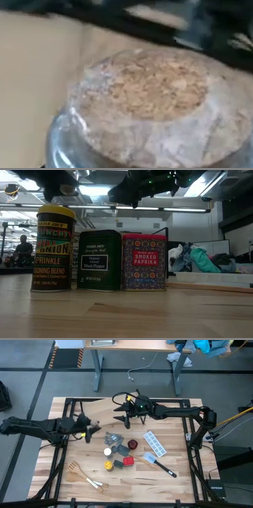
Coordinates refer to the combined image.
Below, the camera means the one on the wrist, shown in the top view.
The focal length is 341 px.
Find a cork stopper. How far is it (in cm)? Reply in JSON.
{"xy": [154, 124], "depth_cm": 6.1}
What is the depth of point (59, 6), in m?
0.81
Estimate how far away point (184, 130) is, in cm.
6.0
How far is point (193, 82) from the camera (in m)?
0.07
